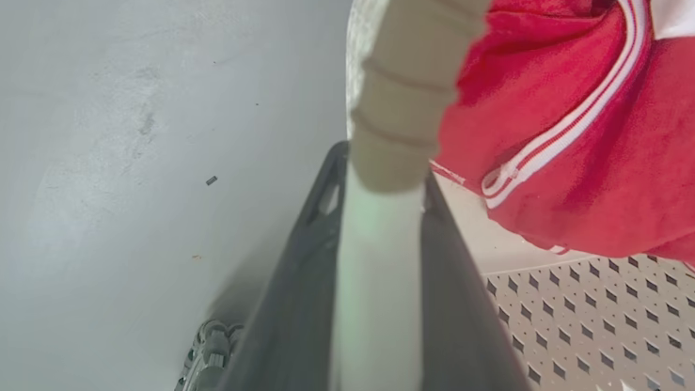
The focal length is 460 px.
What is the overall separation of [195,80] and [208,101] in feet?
0.058

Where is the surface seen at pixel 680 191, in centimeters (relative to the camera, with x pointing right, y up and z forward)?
(14.5, 0.1, 19.0)

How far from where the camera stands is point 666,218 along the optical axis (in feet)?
0.646

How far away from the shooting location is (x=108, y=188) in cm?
35.8

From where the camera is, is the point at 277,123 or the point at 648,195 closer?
the point at 648,195

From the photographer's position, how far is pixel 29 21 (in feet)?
0.981

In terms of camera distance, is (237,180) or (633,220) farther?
(237,180)

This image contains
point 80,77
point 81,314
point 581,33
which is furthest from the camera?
point 81,314

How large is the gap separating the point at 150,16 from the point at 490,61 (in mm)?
231

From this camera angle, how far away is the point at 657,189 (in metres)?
0.193

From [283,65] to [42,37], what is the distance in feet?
0.514

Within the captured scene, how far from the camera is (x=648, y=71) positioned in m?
0.182

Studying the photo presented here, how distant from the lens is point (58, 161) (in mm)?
345

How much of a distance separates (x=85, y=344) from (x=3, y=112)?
0.671 ft

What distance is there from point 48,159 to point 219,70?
5.47 inches

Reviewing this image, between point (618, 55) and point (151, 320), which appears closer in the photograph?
point (618, 55)

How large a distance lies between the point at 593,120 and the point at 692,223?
6.2 cm

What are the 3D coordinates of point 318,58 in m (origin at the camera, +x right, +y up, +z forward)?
(-0.021, 0.098, 0.324)

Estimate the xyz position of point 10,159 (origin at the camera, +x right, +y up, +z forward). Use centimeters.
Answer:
(-23.7, 2.6, 34.2)

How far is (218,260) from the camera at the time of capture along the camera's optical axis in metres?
0.396

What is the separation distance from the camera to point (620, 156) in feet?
0.638

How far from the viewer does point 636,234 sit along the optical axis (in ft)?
0.668

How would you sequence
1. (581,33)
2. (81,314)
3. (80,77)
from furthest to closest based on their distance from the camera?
1. (81,314)
2. (80,77)
3. (581,33)
